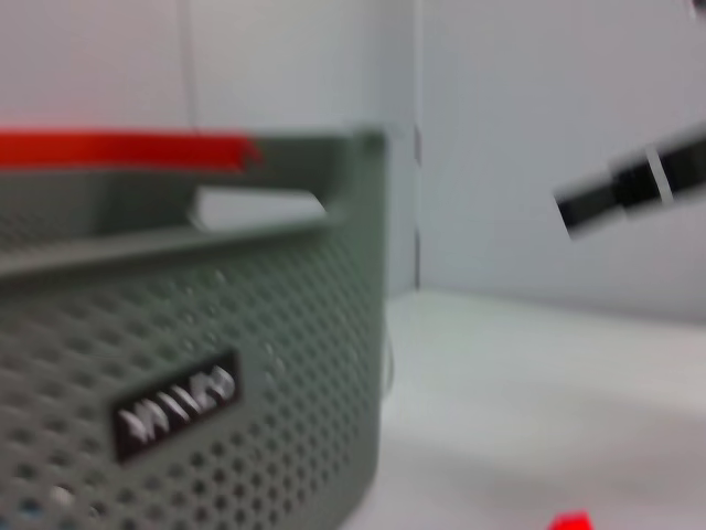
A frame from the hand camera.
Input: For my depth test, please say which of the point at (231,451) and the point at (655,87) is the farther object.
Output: the point at (655,87)
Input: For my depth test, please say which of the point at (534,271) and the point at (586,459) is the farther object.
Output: the point at (534,271)
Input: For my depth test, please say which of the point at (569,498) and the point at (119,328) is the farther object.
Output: the point at (569,498)
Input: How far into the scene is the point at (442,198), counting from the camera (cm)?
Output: approximately 88.4 cm
